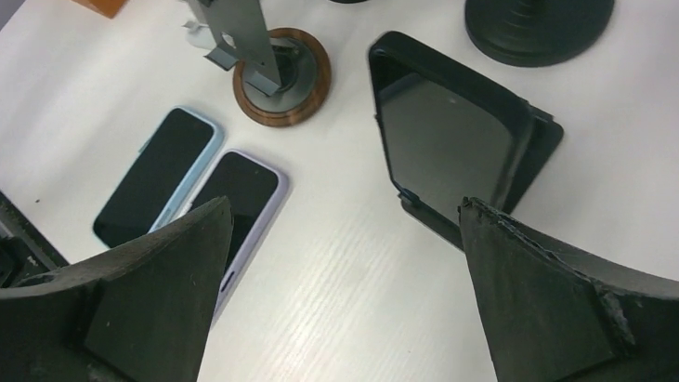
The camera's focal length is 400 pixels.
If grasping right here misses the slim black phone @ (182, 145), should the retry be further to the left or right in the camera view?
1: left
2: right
1: left
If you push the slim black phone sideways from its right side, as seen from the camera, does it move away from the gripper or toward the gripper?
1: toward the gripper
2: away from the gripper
2: away from the gripper
